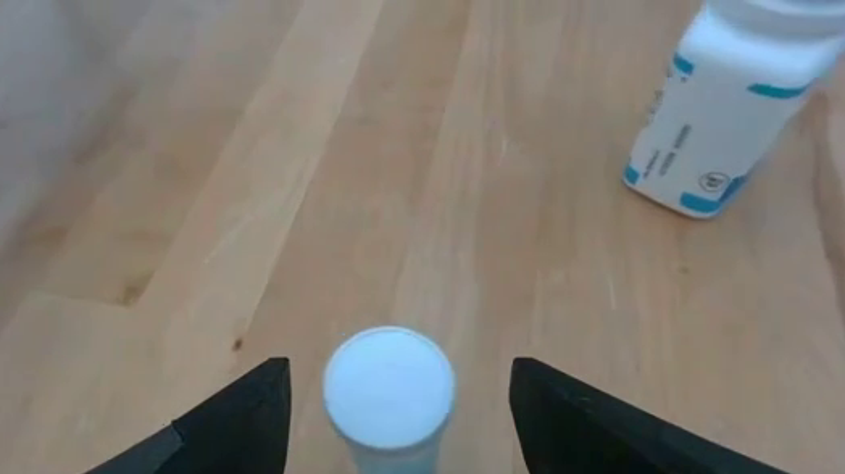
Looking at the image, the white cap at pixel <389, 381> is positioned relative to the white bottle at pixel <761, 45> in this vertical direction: down.
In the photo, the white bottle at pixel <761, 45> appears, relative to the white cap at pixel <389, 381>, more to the right.
